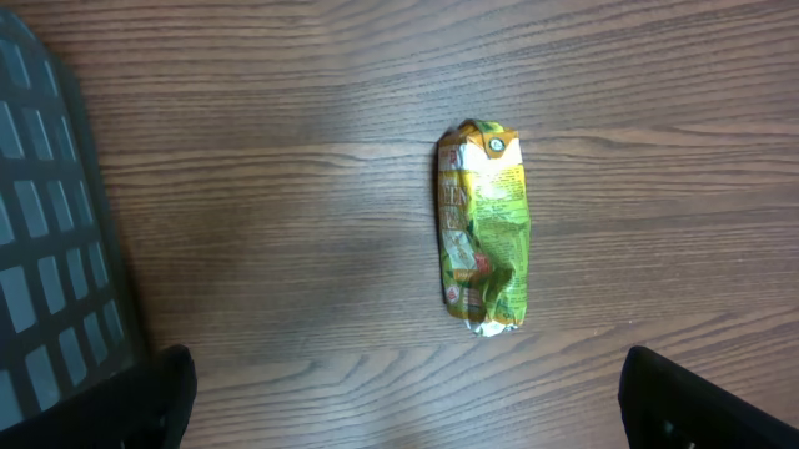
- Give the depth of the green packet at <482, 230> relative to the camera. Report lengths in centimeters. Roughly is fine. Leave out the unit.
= 26
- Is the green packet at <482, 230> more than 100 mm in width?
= no
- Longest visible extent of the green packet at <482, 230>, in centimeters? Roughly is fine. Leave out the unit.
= 14
